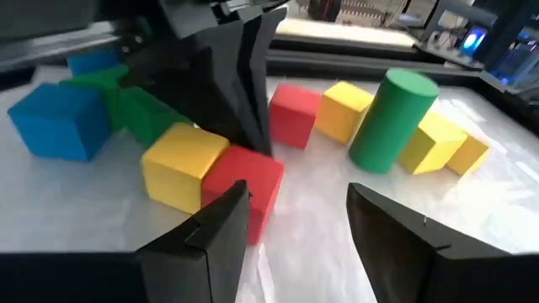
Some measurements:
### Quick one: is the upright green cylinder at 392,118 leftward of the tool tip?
No.

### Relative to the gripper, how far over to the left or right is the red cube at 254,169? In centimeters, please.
For the red cube at 254,169: 1.7 cm left.

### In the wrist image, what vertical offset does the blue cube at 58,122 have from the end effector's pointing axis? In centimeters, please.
2.3 cm up in the tool frame.

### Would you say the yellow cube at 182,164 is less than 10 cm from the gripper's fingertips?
Yes.

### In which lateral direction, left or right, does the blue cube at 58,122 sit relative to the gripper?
Left.

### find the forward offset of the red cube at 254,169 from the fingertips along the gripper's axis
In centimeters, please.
Estimated 2.1 cm.

